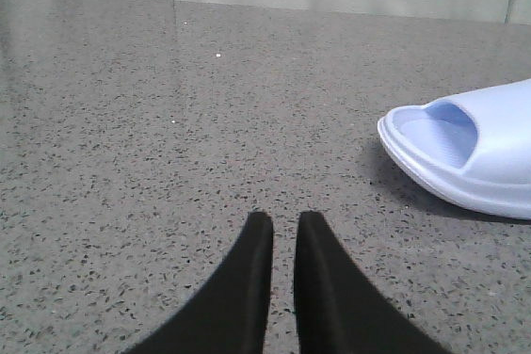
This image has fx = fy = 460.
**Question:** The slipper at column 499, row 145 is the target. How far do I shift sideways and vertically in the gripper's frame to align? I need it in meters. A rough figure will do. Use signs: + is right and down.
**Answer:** 0.11, 0.03

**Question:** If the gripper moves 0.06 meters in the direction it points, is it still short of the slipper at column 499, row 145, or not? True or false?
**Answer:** True

